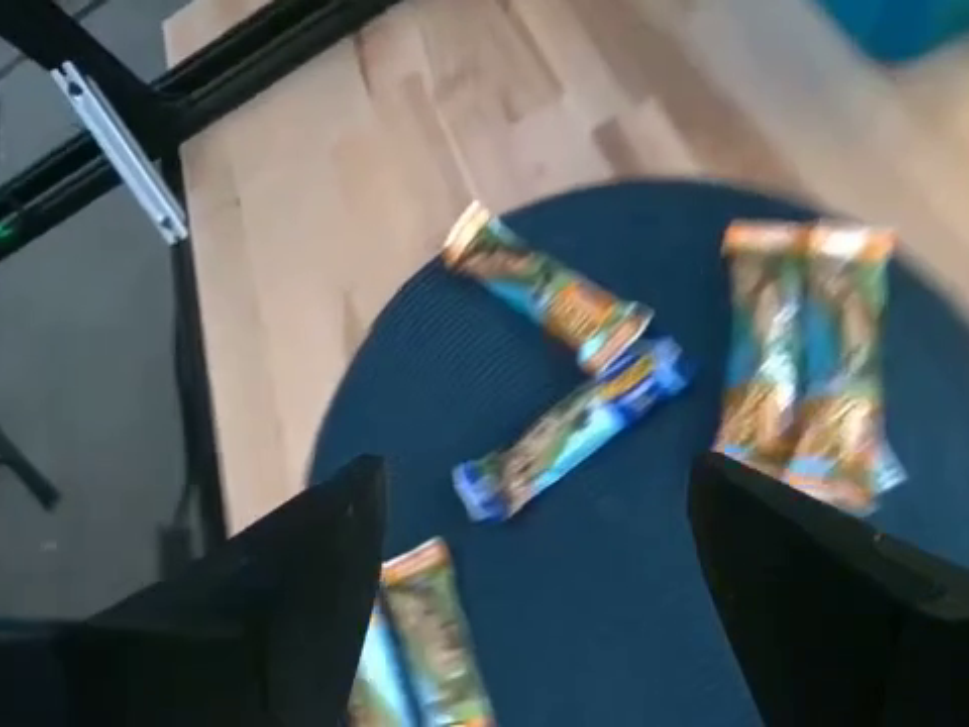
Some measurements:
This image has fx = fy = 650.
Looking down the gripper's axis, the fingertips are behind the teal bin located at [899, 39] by 29 cm.
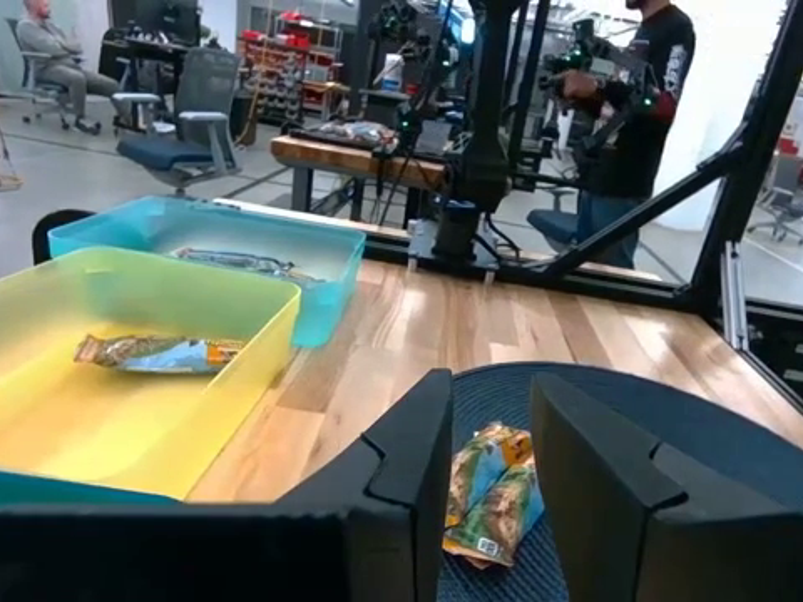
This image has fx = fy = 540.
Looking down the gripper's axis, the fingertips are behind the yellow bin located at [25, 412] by 22 cm.
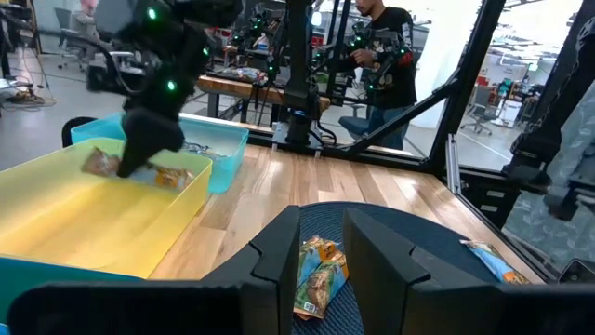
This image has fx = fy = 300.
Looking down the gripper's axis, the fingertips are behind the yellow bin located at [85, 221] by 24 cm.
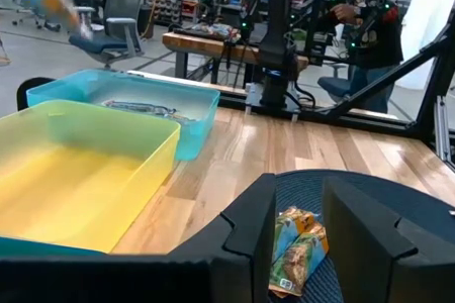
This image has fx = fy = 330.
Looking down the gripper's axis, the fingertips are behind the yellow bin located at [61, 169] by 29 cm.
